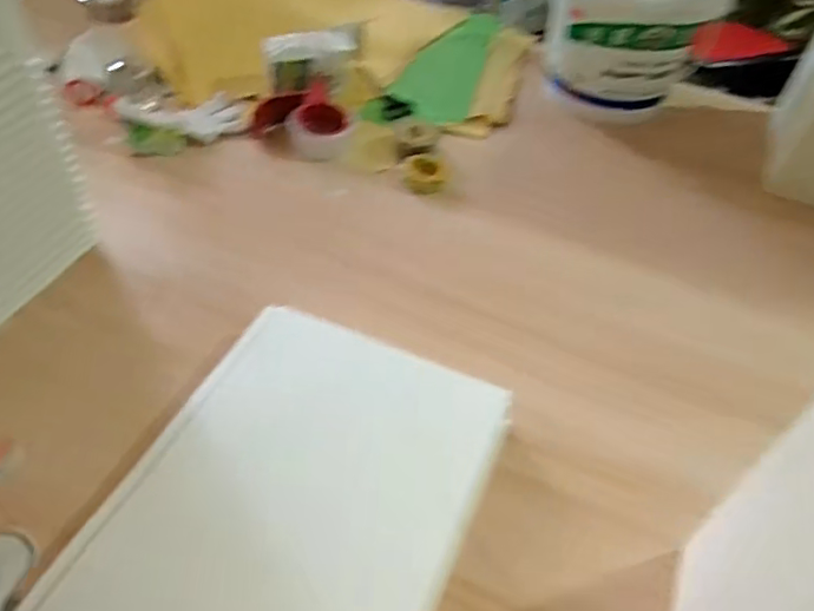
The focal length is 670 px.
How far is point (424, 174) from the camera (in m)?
0.964
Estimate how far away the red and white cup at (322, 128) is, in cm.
98.4
